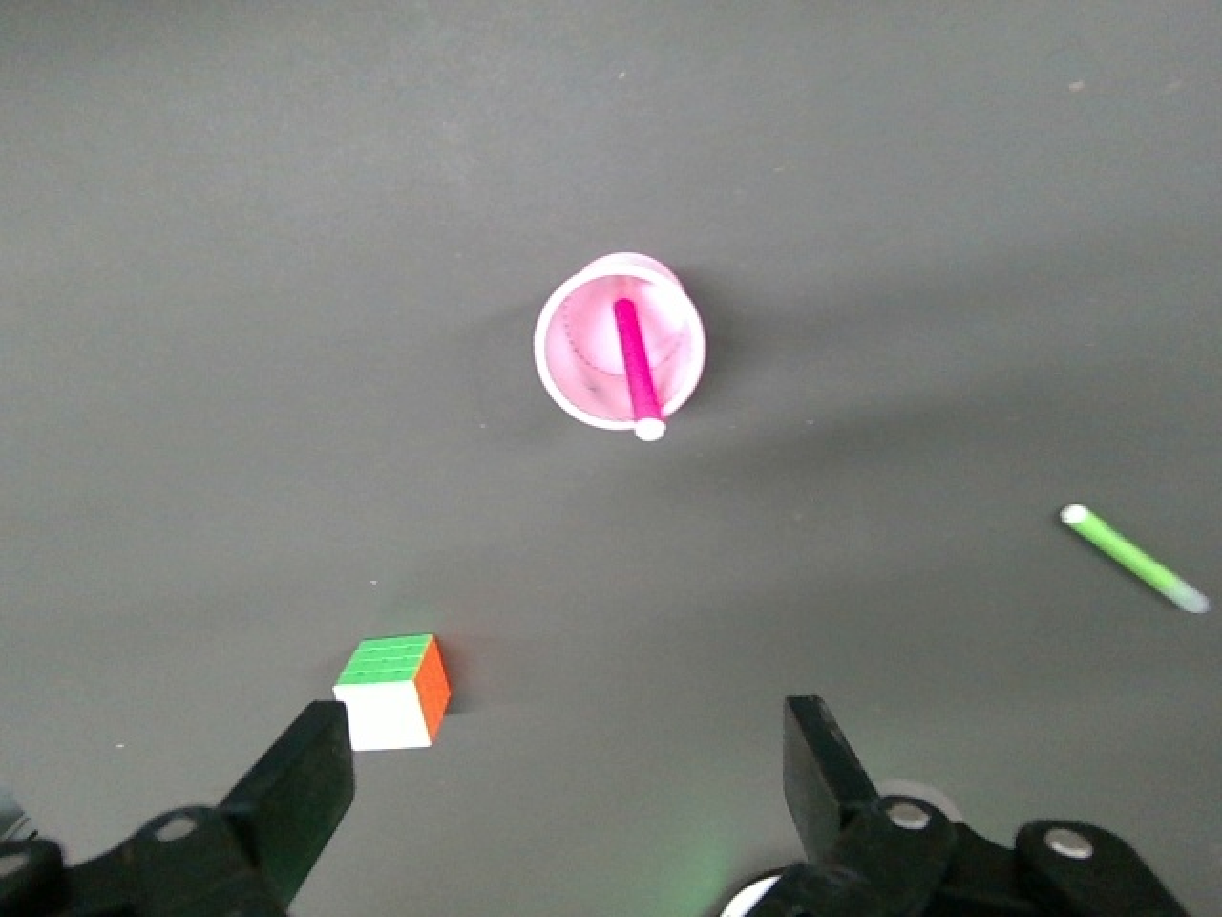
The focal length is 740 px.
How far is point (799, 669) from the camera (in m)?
0.582
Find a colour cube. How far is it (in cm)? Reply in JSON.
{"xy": [392, 686], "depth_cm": 53.5}
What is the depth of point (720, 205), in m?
0.459
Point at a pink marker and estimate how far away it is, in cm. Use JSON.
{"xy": [646, 411], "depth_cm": 39.5}
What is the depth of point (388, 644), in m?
0.581
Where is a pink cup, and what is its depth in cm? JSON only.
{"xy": [579, 352], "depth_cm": 49.1}
